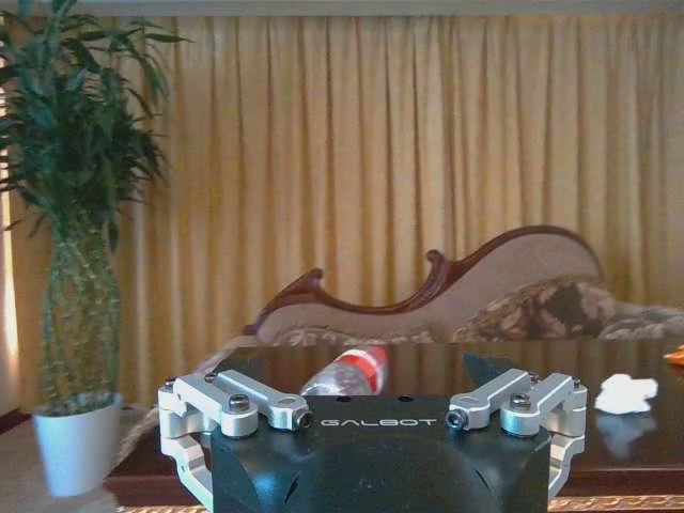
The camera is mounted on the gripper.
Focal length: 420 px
### If you measured straight from the spot at pixel (x=305, y=83) to the spot at pixel (x=211, y=114) with a ruler, what would you get (feet)? Round it. Return JSON.
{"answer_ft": 2}

### If you measured straight from the spot at pixel (x=494, y=36) to the spot at pixel (x=570, y=122) with a ruler, what would you get (feet)? Round it. Return JSON.
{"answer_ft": 2}

### If you measured straight from the spot at pixel (x=482, y=273) to the spot at pixel (x=546, y=262) with a ruler, what would you get (feet)? Round it. Return JSON.
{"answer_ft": 1}

### What's the range from the camera to the spot at pixel (x=482, y=273) (feet)? Round it. Return JSON.
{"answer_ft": 6}

### How far into the scene is the spot at pixel (x=193, y=188), counting from the camera (feet)? Round it. Return JSON.
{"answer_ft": 8}

